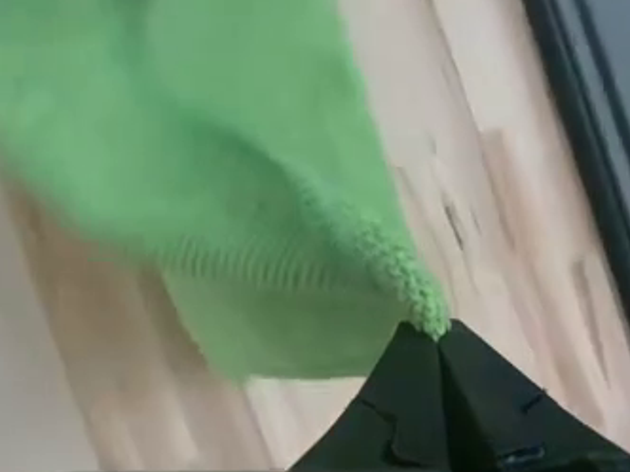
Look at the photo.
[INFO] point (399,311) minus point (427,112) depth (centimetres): -32
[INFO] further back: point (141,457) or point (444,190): point (444,190)
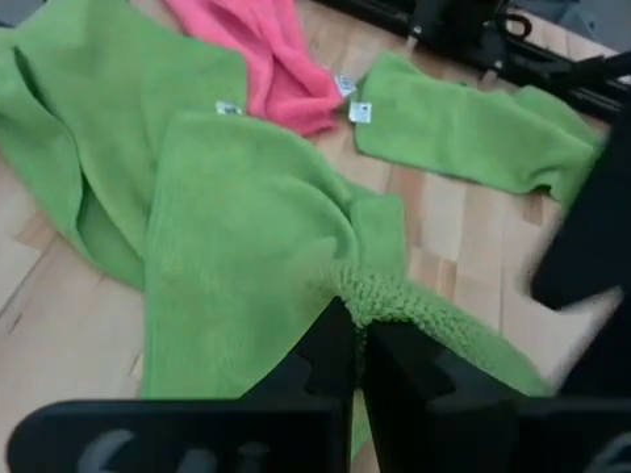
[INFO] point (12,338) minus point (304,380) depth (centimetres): 20
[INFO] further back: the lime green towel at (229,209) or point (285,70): point (285,70)
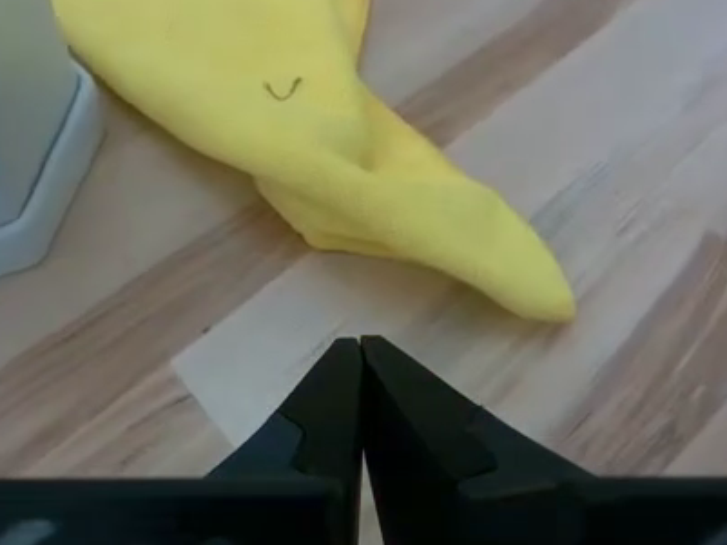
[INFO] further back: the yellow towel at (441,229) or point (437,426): yellow towel at (441,229)
